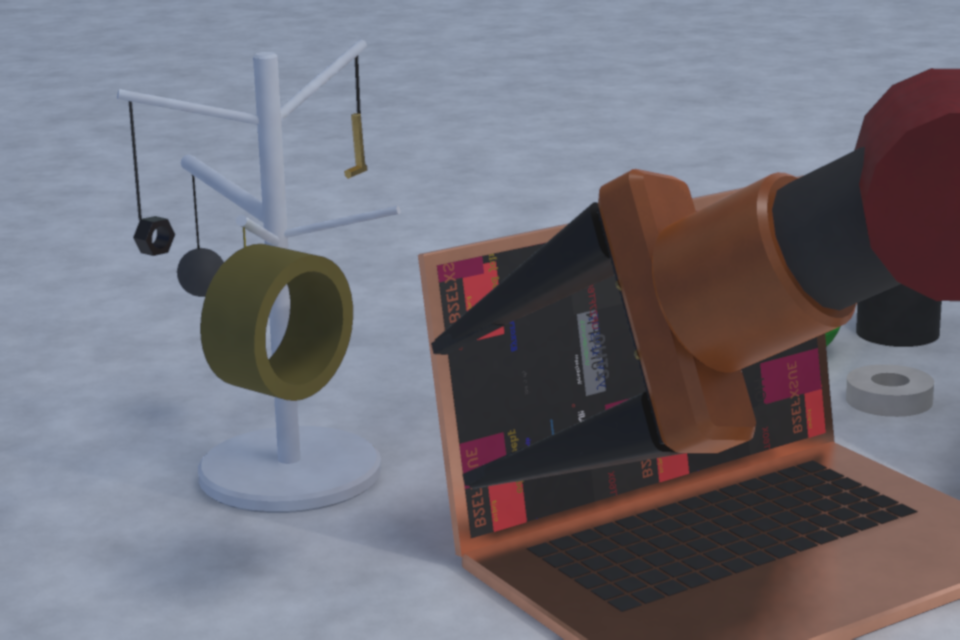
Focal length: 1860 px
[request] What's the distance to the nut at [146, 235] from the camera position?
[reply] 1.34 m
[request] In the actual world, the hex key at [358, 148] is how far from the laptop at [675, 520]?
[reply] 0.38 m
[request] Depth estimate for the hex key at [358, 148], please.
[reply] 1.44 m
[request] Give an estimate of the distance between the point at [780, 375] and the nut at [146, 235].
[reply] 0.49 m
